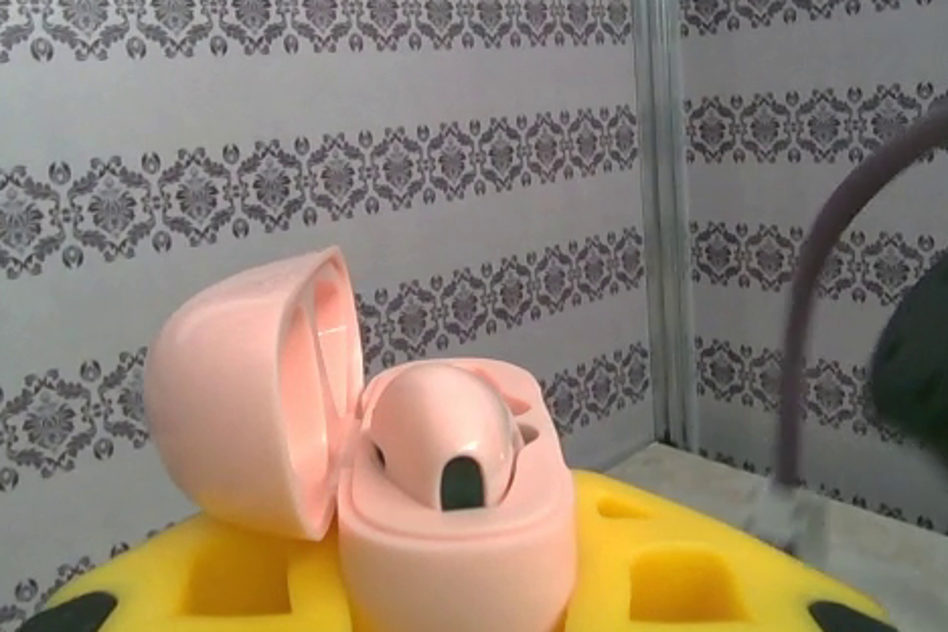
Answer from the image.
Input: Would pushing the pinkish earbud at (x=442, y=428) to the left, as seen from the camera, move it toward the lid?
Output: yes
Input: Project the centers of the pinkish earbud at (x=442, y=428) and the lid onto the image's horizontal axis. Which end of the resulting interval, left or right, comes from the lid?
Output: left
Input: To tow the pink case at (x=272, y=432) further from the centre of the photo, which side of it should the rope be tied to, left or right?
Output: left
